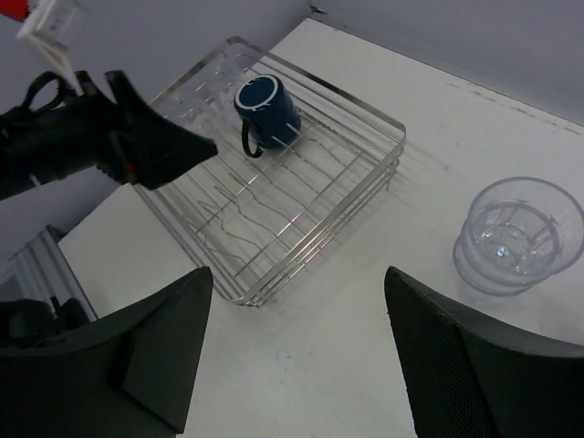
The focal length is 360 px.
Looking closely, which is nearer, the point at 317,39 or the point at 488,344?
the point at 488,344

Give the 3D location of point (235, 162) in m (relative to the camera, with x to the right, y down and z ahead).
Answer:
(-0.113, -0.110, 0.642)

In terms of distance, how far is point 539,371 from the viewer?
0.198 ft

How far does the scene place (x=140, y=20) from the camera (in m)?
0.60

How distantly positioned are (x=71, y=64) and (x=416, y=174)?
1.878ft

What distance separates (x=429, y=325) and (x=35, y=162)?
1.053 feet

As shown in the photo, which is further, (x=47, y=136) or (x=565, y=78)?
(x=565, y=78)

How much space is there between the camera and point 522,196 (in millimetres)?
292

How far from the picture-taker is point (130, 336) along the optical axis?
0.291 ft

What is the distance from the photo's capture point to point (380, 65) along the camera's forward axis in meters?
0.65

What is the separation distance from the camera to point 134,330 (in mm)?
91

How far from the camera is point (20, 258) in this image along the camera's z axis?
680 millimetres

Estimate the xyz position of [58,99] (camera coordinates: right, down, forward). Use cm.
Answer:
(-20.8, -10.8, 30.7)

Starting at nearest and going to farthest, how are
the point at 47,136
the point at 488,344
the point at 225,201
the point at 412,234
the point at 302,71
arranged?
the point at 488,344 → the point at 47,136 → the point at 412,234 → the point at 302,71 → the point at 225,201

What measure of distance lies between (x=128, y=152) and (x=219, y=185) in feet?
1.05

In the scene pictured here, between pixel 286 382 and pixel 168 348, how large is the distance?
38.3 cm

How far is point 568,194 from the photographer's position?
27.2cm

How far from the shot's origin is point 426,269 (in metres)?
0.47

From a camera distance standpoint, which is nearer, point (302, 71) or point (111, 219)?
point (302, 71)

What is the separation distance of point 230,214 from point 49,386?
539 millimetres

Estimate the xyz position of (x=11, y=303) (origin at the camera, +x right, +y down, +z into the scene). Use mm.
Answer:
(-361, 99, 445)

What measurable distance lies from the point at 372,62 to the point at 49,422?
2.320 feet

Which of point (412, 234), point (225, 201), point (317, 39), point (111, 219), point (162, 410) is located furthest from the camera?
point (317, 39)
